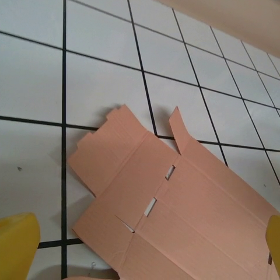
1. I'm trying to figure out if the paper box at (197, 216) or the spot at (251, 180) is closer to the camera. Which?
the paper box at (197, 216)
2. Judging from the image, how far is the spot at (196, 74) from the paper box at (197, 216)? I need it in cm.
23.0 cm
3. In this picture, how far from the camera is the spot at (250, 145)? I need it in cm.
33.7 cm
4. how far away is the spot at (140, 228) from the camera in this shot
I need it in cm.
19.7 cm
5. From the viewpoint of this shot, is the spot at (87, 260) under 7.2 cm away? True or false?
false
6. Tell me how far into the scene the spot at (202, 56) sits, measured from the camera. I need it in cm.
40.7 cm
